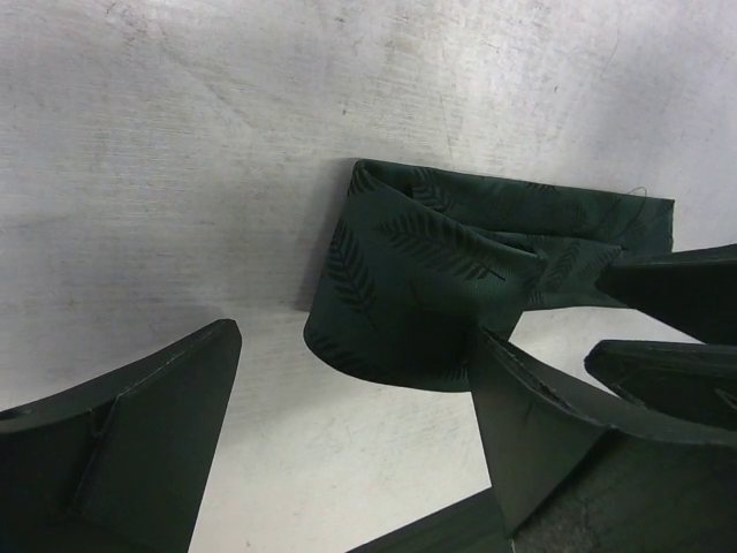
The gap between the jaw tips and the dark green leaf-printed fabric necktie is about 4.0 cm.
